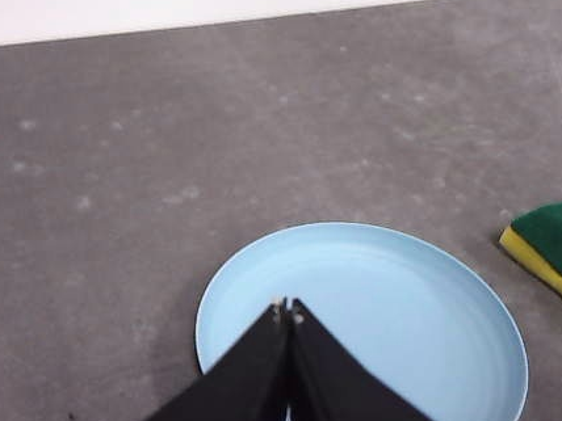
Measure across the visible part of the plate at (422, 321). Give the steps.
Actual size ≈ 20.6 cm
Edges: (211, 279), (525, 355)
Size in the image = sqrt((525 - 211)^2 + (355 - 279)^2) = 323 px
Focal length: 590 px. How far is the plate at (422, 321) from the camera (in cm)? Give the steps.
Distance = focal length * actual size / size in the image = 590 * 20.6 / 323 = 37.6 cm
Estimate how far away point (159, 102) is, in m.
0.636
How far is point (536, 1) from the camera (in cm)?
101.0
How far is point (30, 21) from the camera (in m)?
0.713
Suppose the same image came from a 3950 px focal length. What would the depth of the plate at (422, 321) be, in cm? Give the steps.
Distance = focal length * actual size / size in the image = 3950 * 20.6 / 323 = 251.9 cm
